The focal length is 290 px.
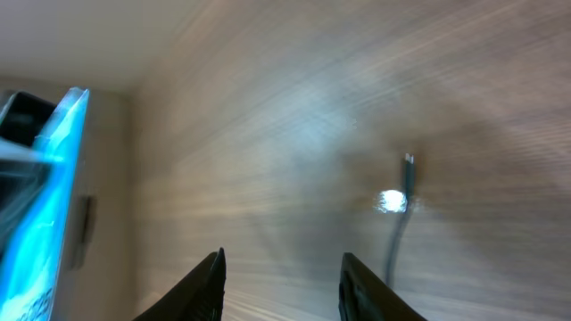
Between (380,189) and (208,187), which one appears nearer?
(380,189)

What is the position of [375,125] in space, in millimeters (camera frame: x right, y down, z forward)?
(91, -34, 286)

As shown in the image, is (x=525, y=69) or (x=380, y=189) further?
(x=380, y=189)

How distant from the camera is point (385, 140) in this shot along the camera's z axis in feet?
0.913

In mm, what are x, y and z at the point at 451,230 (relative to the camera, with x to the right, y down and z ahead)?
(139, 58, 236)

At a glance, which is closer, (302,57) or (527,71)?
(527,71)

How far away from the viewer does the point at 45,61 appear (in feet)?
2.108

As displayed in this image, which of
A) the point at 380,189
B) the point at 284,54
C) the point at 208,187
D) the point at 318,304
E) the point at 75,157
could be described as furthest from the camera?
the point at 208,187

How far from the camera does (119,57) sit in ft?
2.163

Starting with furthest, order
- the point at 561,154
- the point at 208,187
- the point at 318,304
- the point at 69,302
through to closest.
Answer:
the point at 69,302 > the point at 208,187 > the point at 318,304 > the point at 561,154

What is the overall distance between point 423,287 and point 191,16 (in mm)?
574

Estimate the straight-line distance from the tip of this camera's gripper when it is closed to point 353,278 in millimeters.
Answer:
27

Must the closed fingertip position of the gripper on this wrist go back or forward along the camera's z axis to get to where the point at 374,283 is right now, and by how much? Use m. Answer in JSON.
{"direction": "back", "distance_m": 0.024}

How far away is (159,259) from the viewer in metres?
0.672

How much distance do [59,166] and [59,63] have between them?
2.237ft

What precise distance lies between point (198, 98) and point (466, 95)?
44.3 centimetres

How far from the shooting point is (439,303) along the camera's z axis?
9.55 inches

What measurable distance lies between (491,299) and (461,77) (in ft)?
0.570

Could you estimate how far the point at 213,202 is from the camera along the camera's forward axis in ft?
1.643

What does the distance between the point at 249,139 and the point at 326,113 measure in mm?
145

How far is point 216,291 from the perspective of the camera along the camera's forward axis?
84mm

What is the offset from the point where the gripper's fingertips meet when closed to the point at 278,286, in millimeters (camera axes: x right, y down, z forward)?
(-5, 134, 288)

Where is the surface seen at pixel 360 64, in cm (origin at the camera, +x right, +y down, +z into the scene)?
(8.1, -9.8, 29.9)

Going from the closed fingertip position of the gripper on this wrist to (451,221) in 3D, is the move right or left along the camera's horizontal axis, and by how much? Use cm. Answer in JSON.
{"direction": "right", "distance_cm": 13.9}

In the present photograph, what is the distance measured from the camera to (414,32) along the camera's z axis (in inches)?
10.21

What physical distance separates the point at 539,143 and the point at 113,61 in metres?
0.772

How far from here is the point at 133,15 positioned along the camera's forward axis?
0.531 m
